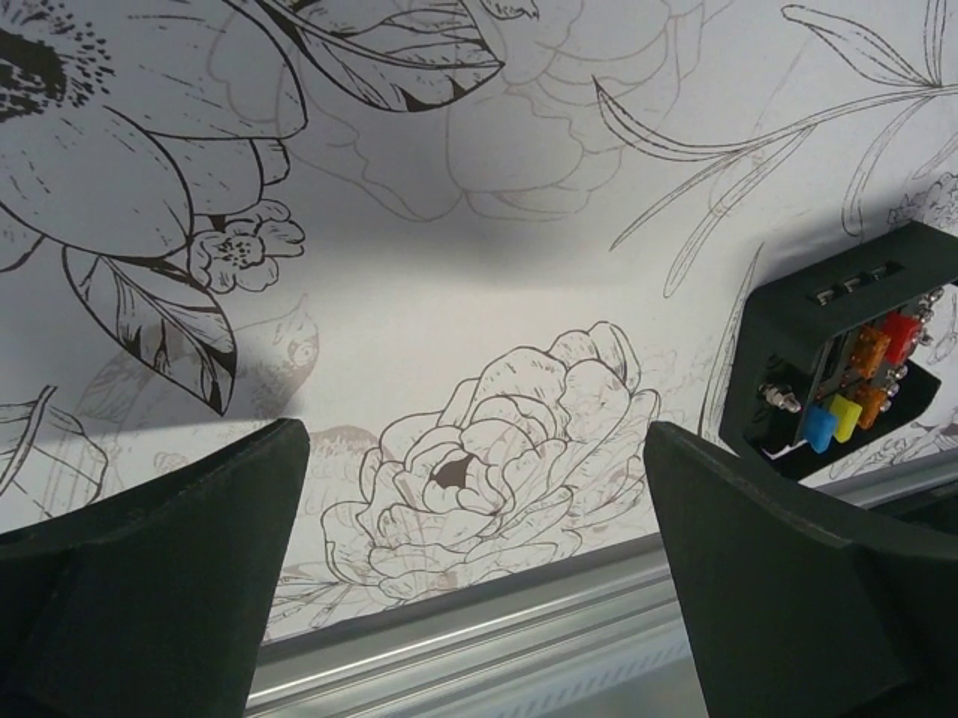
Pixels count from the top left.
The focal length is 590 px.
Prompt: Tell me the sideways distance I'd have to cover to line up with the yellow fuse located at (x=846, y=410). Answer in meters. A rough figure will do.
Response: 0.15 right

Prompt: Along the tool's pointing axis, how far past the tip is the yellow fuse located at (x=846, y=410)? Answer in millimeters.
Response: 49

